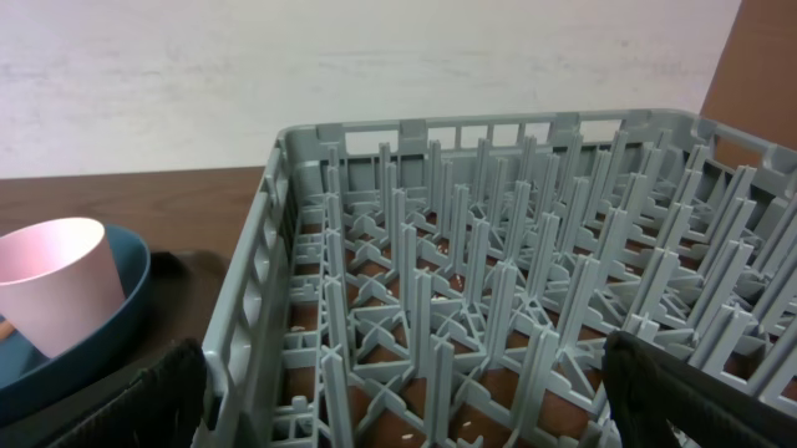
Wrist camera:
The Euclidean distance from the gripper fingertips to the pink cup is 10.4 in.
